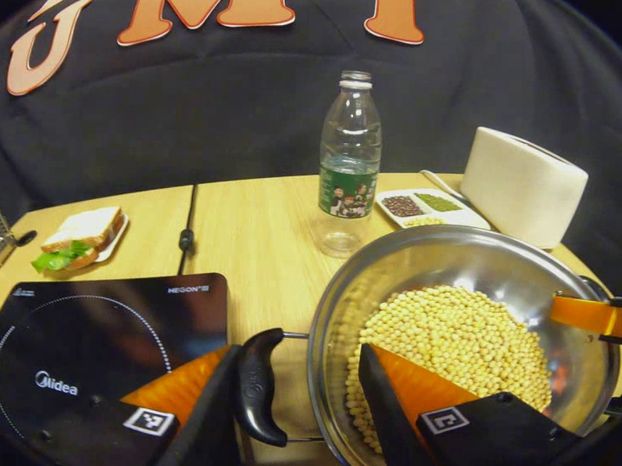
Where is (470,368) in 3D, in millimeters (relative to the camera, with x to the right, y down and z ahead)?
(131, 122, 159)

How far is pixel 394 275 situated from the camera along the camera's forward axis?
224 millimetres

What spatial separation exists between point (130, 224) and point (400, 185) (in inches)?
19.77

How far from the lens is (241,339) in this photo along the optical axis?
0.206 meters

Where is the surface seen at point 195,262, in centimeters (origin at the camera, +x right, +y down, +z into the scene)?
(-13.5, 3.9, 28.9)

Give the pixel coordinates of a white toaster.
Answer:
[524,184]

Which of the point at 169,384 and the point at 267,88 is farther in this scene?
the point at 267,88

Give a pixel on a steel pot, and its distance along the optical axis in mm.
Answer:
(455,259), 234 mm

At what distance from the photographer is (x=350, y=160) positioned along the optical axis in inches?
9.32

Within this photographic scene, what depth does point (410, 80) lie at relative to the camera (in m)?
0.439

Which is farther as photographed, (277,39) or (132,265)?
(277,39)

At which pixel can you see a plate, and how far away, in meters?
[116,239], 0.306 meters

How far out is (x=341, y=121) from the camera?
0.223 metres

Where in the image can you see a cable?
(187, 233)

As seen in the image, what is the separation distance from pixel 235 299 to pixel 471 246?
23.9 centimetres

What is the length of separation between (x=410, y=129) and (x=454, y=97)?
14.9 cm

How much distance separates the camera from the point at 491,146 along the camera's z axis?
0.332 m

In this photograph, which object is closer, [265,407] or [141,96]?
[265,407]

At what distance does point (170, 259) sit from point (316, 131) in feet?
1.305

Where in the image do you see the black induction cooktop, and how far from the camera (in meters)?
(96,334), 0.137 meters

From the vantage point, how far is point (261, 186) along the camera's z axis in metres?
0.486

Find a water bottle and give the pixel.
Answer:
(349, 167)

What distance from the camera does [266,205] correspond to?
1.367ft
